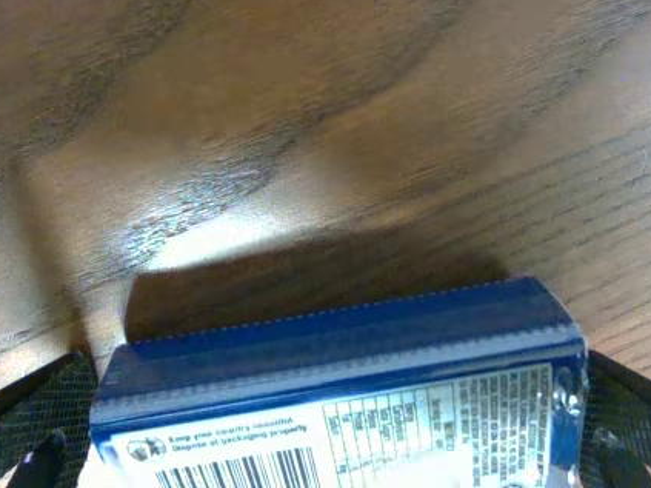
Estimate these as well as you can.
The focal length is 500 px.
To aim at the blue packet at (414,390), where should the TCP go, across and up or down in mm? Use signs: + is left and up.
-15, 14
